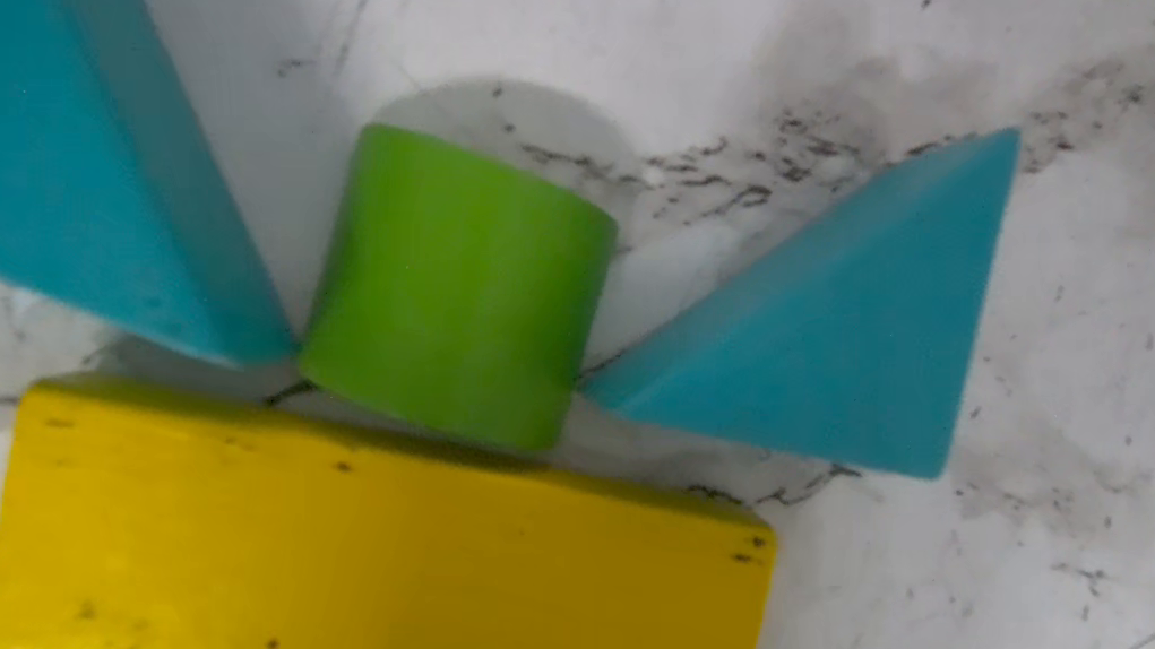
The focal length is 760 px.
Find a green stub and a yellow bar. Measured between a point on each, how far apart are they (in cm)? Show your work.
Green stub: at (471, 257), depth ≈ 8.8 cm
Yellow bar: at (238, 548), depth ≈ 8.5 cm
Difference in the image plane ≈ 4.0 cm
Depth difference = 8.8 - 8.5 = 0.3 cm
Straight-line distance = √(difference in the image plane² + depth difference²) = √(4.0² + 0.3²) = 4.0 cm
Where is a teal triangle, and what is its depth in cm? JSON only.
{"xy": [818, 360], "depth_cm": 8.5}
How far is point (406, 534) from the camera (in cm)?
8.9
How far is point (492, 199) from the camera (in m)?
0.088
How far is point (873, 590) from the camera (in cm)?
12.1
